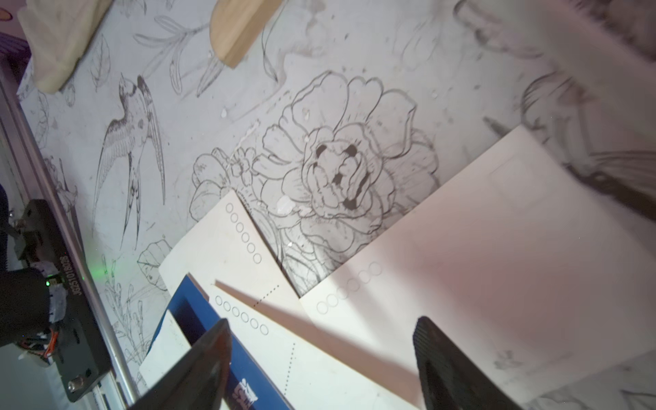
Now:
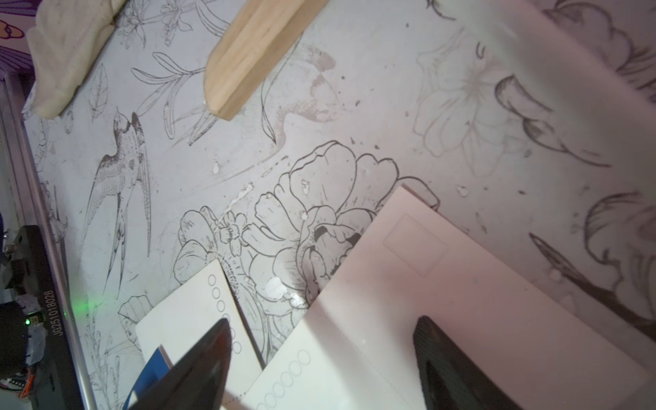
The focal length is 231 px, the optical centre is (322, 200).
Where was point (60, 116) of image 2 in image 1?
[61, 91]
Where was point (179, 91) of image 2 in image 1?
[184, 49]
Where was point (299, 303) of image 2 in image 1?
[307, 213]
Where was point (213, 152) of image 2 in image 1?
[220, 99]
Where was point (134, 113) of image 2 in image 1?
[140, 76]
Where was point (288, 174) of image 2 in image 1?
[290, 106]
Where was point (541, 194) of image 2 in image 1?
[491, 86]
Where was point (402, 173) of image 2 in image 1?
[385, 88]
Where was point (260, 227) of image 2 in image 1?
[268, 156]
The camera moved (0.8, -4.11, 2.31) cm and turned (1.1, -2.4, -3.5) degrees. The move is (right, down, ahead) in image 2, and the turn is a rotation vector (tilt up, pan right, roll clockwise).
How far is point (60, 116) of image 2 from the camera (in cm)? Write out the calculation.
Same point in image 1: (61, 91)
Lens distortion: small, but non-square pixels can throw off triangulation
Depth by eye ≈ 24.4 cm
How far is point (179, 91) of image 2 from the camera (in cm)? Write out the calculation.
Same point in image 1: (184, 49)
Lens distortion: small, but non-square pixels can throw off triangulation
Depth by eye ≈ 16.6 cm
